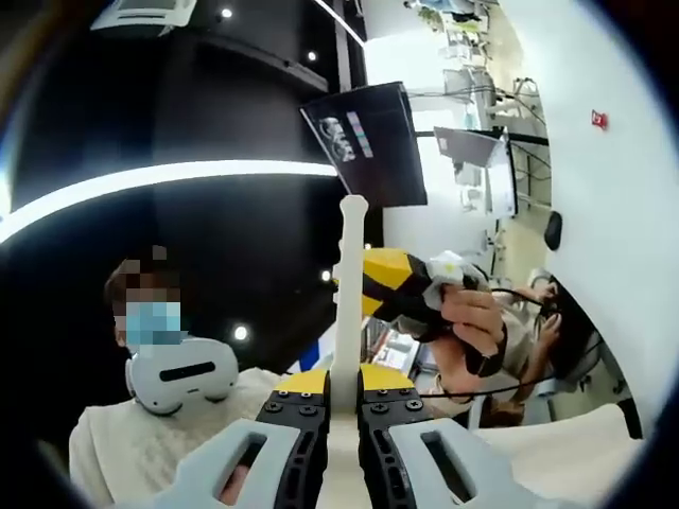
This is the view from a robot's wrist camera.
From the viewpoint of this photo, the spot at column 430, row 176 is three hundred ninety-two centimetres away.
From the viewpoint of this photo, the spot at column 279, row 83 is two hundred sixteen centimetres away.
From the viewpoint of this photo, the spot at column 169, row 240 is one hundred forty-five centimetres away.
From the viewpoint of this photo, the spot at column 258, row 193 is two hundred thirty centimetres away.
From the viewpoint of this photo, the spot at column 292, row 101 is two hundred forty-six centimetres away.
From the viewpoint of this photo, the spot at column 234, row 332 is two hundred seven centimetres away.
From the lens, the spot at column 305, row 311 is about three hundred fifteen centimetres away.
